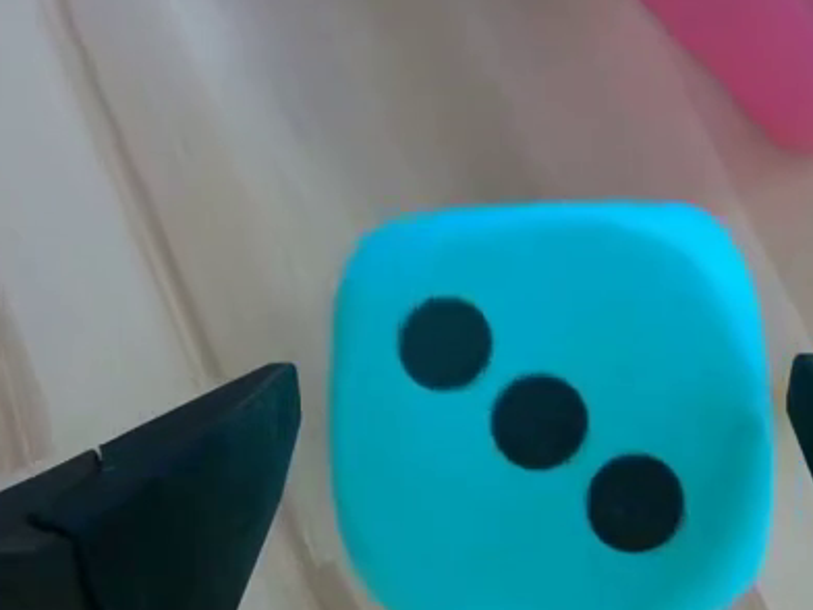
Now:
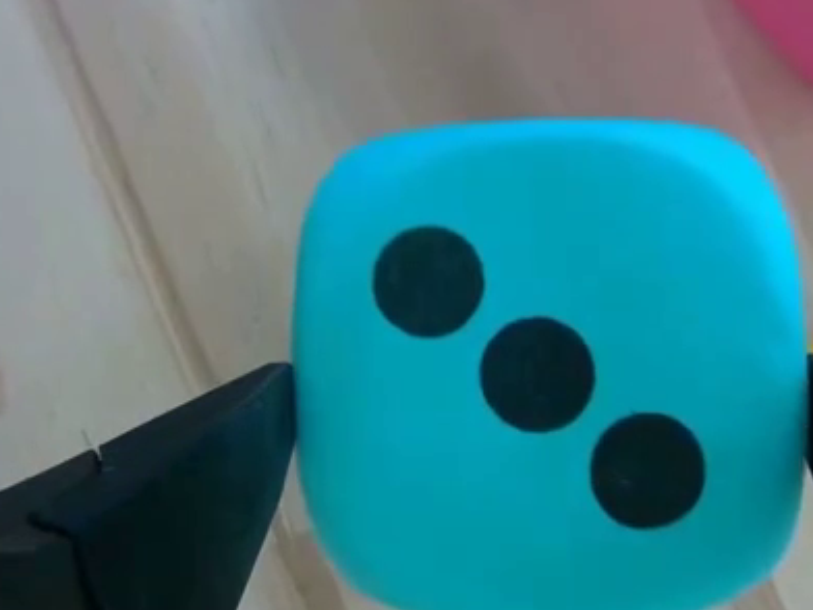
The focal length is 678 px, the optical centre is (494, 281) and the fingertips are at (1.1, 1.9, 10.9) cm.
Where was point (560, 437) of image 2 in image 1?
[559, 474]
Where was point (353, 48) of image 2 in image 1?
[364, 118]
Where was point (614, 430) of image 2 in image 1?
[607, 468]
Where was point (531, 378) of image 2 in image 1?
[534, 424]
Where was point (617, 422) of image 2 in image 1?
[608, 461]
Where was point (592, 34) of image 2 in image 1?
[582, 103]
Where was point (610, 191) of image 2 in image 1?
[599, 262]
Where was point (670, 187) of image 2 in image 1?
[649, 257]
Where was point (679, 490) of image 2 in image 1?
[663, 518]
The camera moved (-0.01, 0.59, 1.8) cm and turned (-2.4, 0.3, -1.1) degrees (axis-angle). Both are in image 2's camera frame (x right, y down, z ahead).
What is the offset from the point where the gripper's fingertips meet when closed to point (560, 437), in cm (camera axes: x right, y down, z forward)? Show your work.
Same point in image 1: (559, 474)
Lens distortion: small
With the camera's turn undone = (559, 474) rotated by (2.4, -0.3, 1.1) degrees = (551, 445)
Disparity in x = 551 - 560 = -9 px, too small to triangulate
Estimated depth ≈ 10.2 cm
Right of the camera = (x - centre x) · depth / focal length = (560 - 494) · 10.2 / 678 = 1.0 cm
Down from the camera = (y - centre y) · depth / focal length = (437 - 281) · 10.2 / 678 = 2.3 cm
Offset = (right, down, depth) - fingertips = (1.0, 2.3, 10.2) - (1.1, 1.9, 10.9) = (-0.1, 0.4, -0.7) cm
Between the fingers? yes
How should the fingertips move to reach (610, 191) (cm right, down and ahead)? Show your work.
Same point in image 1: (599, 262)
Lens distortion: small
With the camera's turn undone = (599, 262) rotated by (2.4, -0.3, 1.1) degrees = (596, 236)
Disparity in y = 236 - 191 = 45 px
Pixels from centre = 236 - 281 = -45 px
Depth = (focal length · move down - pixels from centre · move ahead) / disparity = (678 · 0.59 - (-45) · 1.8) / 45 = (400.02 - (-81)) / 45 = 481.02 / 45 = 10.7 cm
Right of the camera = (x - centre x) · depth / focal length = (610 - 494) · 10.7 / 678 = 1.8 cm
Down from the camera = (y - centre y) · depth / focal length = (191 - 281) · 10.7 / 678 = -1.4 cm
Offset = (right, down, depth) - fingertips = (1.8, -1.4, 10.7) - (1.1, 1.9, 10.9) = (0.7, -3.3, -0.2) cm
Between the fingers? no
